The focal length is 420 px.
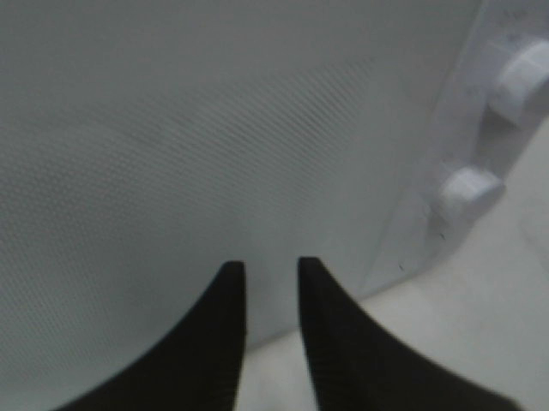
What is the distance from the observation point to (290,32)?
0.121m

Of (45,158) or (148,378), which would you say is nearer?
(148,378)

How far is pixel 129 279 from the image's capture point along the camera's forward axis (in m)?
0.155

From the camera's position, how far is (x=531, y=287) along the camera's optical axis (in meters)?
0.322

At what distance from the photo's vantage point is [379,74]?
0.146 meters

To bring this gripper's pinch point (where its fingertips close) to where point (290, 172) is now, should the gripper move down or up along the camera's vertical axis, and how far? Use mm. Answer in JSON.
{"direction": "up", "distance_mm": 37}

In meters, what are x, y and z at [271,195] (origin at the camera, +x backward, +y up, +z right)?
(-0.162, -0.003, -0.001)

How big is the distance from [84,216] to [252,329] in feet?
0.438

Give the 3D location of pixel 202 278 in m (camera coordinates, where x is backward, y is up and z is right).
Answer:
(-0.176, -0.038, -0.029)

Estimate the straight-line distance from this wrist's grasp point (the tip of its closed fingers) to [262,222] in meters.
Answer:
0.053

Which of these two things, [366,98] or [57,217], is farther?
[366,98]

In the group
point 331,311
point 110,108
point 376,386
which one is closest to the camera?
point 376,386

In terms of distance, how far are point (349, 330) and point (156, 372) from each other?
1.39 inches

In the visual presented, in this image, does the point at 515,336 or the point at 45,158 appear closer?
the point at 45,158

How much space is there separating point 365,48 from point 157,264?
0.105 meters

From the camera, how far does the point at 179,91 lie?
0.381 feet

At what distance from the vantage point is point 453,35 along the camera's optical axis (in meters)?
0.149

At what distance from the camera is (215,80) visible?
119 millimetres

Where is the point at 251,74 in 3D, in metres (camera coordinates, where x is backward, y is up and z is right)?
(-0.124, 0.033, -0.006)

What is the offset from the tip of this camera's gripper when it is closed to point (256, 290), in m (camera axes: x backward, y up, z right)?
(-0.084, -0.019, -0.008)

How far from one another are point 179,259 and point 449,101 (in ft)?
0.407

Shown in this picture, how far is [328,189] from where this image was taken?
0.580ft

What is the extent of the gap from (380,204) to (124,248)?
11.9 centimetres

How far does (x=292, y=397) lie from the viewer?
0.254 metres

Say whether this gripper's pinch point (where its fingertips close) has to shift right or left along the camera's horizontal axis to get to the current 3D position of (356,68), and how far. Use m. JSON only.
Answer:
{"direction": "right", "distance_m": 0.028}

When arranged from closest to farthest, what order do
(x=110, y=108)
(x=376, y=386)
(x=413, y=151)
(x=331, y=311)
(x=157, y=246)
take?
1. (x=376, y=386)
2. (x=331, y=311)
3. (x=110, y=108)
4. (x=157, y=246)
5. (x=413, y=151)

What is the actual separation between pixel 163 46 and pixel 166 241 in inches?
2.79
